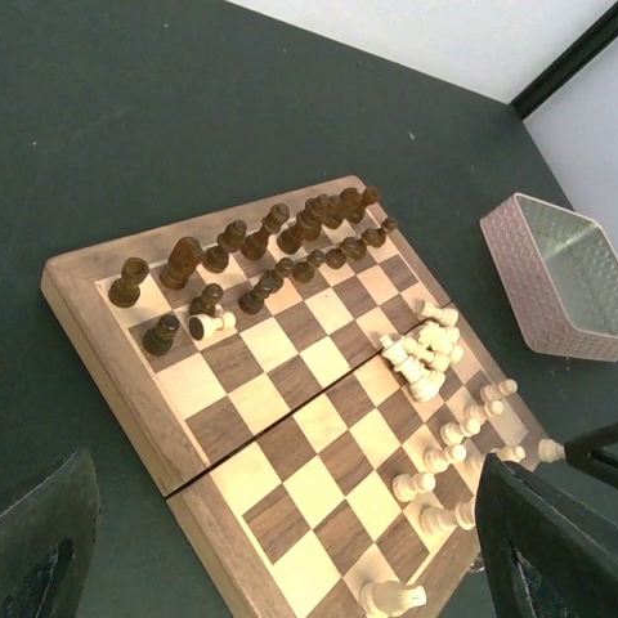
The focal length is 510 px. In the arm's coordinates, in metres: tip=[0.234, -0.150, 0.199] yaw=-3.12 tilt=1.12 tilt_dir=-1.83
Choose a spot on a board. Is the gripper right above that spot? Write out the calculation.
Board: at (188, 406)
Going straight down, the gripper lands at: (90, 580)
Error right in the picture ≈ 0.029 m
Error up in the picture ≈ 0.085 m
Picture right, in the arm's axes = (cos(yaw), sin(yaw)) = (cos(-3.12), sin(-3.12)) = (-1.000, -0.022)
Picture up, in the arm's axes = (-sin(yaw), cos(yaw)) = (0.022, -1.000)
Move = error right * picture right + error up * picture up = 0.029 * (-1.000, -0.022) + 0.085 * (0.022, -1.000) = (-0.027, -0.086) m
Goal = tip + move = (0.234, -0.150) + (-0.027, -0.086) = (0.207, -0.236) m
Length of the move = sqrt((-0.027)^2 + (-0.086)^2) = 0.090 m
Lined up (within 0.02 m)? 0.090 >= 0.02, so no
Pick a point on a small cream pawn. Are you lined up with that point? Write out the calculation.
Small cream pawn: at (383, 599)
Going straight down, the gripper lands at: (90, 580)
Error right in the picture ≈ 0.140 m
Error up in the picture ≈ -0.003 m
Picture right, in the arm's axes = (cos(yaw), sin(yaw)) = (cos(-3.12), sin(-3.12)) = (-1.000, -0.022)
Picture up, in the arm's axes = (-sin(yaw), cos(yaw)) = (0.022, -1.000)
Move = error right * picture right + error up * picture up = 0.140 * (-1.000, -0.022) + (-0.003) * (0.022, -1.000) = (-0.140, 0.000) m
Goal = tip + move = (0.234, -0.150) + (-0.140, 0.000) = (0.094, -0.150) m
Length of the move = sqrt((-0.140)^2 + 0.000^2) = 0.140 m
Lined up (within 0.02 m)? 0.140 >= 0.02, so no
